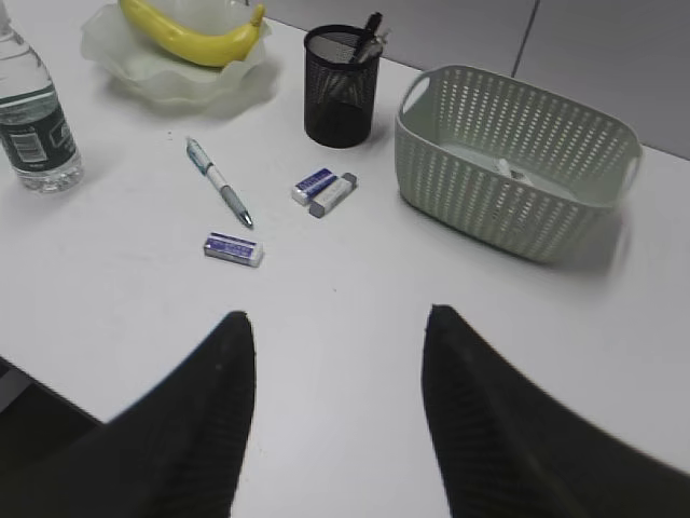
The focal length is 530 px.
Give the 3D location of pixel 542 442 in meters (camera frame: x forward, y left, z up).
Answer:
(0.070, -0.026, -0.027)

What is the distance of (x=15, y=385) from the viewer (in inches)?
40.05

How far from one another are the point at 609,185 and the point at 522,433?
1.528 feet

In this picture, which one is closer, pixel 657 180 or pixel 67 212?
pixel 67 212

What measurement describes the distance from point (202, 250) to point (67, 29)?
423mm

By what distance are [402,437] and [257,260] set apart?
186 mm

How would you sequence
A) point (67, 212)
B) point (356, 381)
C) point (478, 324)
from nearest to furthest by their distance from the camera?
point (356, 381)
point (478, 324)
point (67, 212)

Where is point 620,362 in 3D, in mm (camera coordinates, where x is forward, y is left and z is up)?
(410, -210, -94)

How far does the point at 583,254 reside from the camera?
1.591 ft

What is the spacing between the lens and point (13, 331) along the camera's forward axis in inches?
15.48

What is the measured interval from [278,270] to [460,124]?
0.25m

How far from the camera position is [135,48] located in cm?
66.1

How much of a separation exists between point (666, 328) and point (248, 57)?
20.52 inches

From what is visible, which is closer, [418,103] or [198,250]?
[198,250]

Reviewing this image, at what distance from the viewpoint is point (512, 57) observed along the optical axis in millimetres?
649

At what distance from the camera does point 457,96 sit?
537 millimetres

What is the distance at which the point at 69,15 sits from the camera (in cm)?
70.1

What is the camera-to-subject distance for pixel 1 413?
100.8cm

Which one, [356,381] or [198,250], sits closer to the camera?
[356,381]

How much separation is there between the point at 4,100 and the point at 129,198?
12.2cm

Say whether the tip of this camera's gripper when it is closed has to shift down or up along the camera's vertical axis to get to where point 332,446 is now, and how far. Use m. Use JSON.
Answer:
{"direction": "down", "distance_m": 0.111}

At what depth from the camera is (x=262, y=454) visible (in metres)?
0.34

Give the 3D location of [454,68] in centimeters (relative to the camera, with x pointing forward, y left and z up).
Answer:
(52.1, -10.5, 16.7)

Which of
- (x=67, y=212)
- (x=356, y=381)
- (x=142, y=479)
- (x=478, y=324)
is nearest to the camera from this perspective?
(x=142, y=479)

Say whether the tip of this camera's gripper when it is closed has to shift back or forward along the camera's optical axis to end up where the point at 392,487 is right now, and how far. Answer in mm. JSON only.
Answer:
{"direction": "forward", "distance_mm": 215}

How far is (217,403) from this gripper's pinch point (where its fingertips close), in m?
0.04

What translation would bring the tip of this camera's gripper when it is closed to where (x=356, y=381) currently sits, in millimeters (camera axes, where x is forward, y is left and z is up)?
(262, -8, -77)
